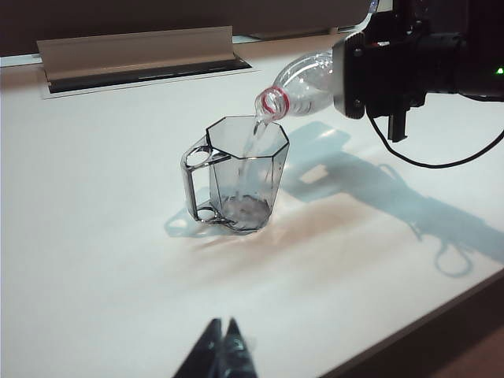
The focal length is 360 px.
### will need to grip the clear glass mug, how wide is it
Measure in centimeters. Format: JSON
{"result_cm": 9.7}

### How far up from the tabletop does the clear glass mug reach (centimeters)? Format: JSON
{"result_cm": 10.8}

